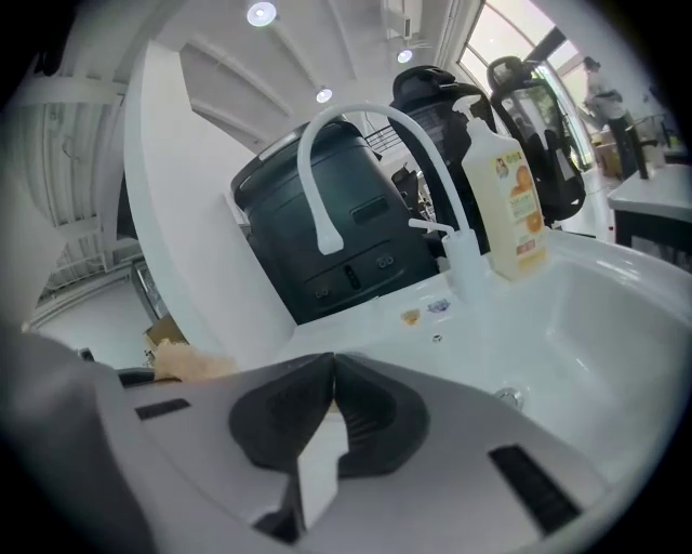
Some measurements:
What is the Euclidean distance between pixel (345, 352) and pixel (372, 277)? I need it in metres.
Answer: 0.261 m
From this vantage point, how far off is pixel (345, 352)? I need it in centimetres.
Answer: 31.8 cm
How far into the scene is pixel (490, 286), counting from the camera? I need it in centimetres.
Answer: 22.7 cm
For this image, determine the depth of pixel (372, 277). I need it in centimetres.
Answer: 50.9 cm
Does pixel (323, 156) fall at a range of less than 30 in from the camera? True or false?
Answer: true
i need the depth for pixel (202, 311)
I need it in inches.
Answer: 11.2 in
